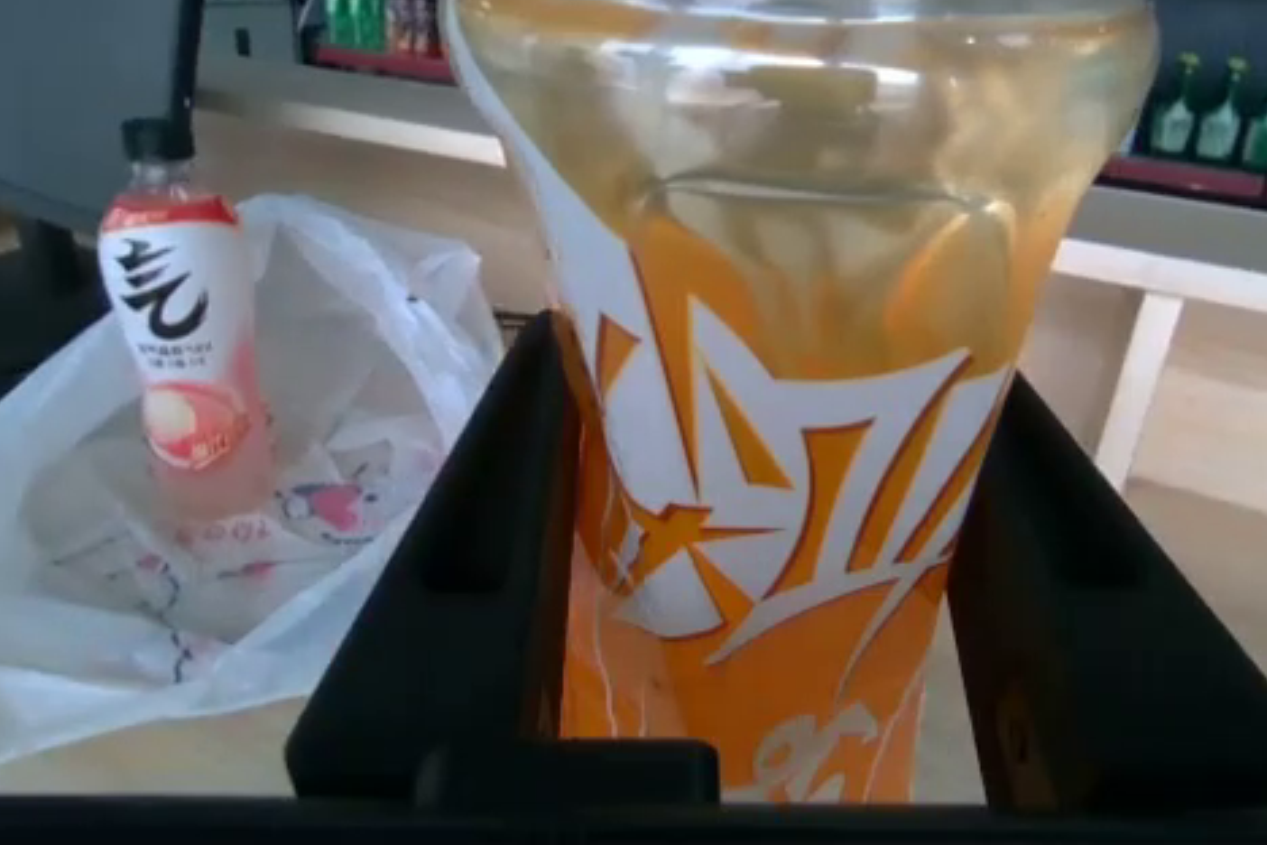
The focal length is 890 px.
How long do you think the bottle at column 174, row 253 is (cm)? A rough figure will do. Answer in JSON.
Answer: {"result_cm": 20}
